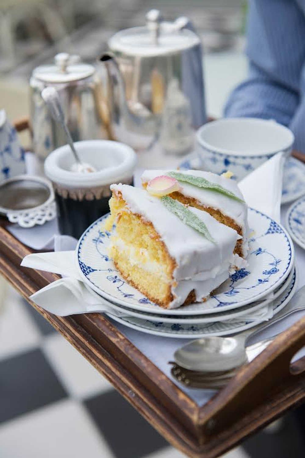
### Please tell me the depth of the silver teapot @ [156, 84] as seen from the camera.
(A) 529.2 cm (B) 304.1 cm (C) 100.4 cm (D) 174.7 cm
C

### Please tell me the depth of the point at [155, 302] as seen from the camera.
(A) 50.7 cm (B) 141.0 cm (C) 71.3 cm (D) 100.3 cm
C

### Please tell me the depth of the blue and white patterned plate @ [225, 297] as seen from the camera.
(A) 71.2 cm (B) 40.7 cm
A

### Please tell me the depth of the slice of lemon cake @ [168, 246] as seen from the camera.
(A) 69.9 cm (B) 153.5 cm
A

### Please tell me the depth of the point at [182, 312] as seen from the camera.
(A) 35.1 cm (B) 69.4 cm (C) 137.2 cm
B

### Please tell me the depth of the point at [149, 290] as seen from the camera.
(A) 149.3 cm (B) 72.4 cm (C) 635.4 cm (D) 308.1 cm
B

